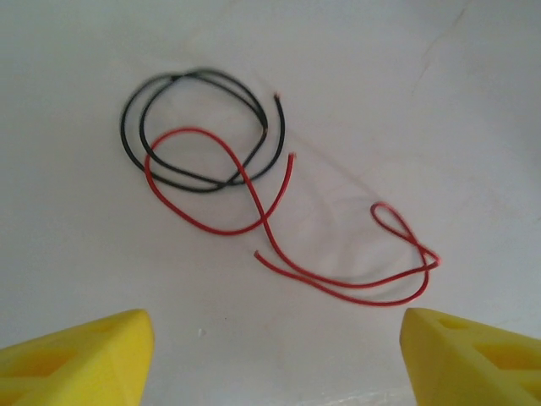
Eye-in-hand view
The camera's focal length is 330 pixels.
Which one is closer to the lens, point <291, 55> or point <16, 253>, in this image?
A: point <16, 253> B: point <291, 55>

A

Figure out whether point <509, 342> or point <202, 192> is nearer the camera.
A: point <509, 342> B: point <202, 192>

A

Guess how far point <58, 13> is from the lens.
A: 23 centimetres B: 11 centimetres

A

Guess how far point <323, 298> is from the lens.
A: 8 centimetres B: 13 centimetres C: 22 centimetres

C

